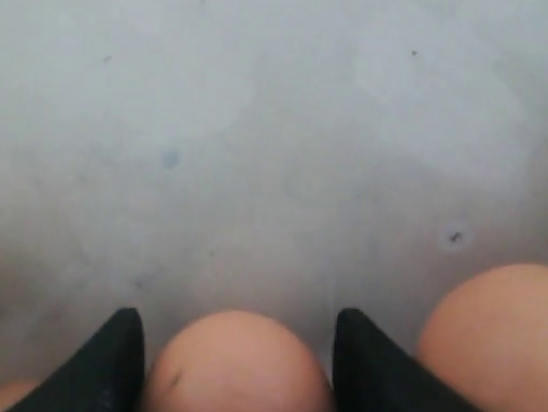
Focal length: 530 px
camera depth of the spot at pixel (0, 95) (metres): 0.115
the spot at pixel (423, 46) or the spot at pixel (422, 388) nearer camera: spot at pixel (422, 388)
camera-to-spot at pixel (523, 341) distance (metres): 0.092
